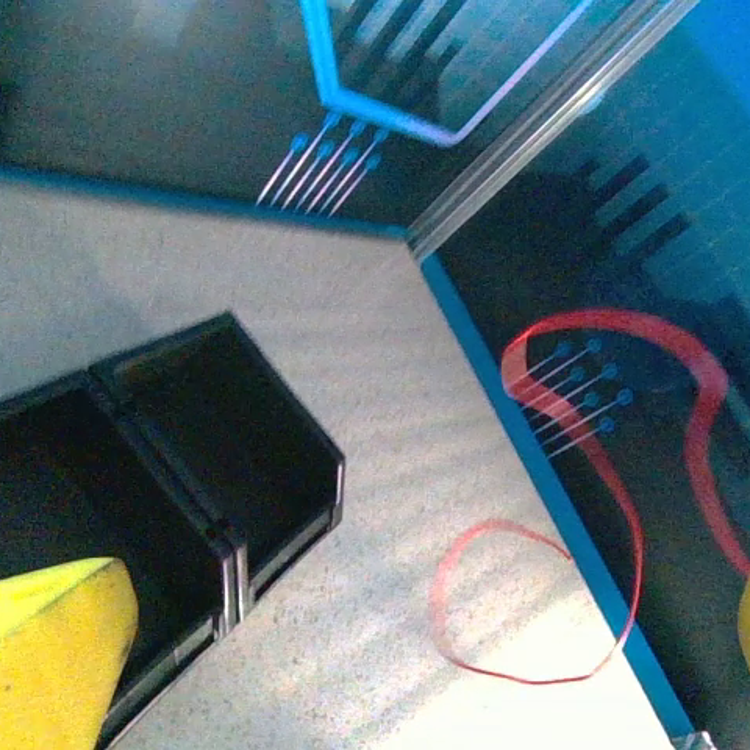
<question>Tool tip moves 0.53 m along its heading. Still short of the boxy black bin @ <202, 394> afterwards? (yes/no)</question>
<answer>no</answer>
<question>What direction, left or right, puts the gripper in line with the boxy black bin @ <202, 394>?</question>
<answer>Left, I think.</answer>
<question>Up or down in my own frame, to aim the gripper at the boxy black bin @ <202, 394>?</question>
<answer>It's down in the gripper's frame.</answer>
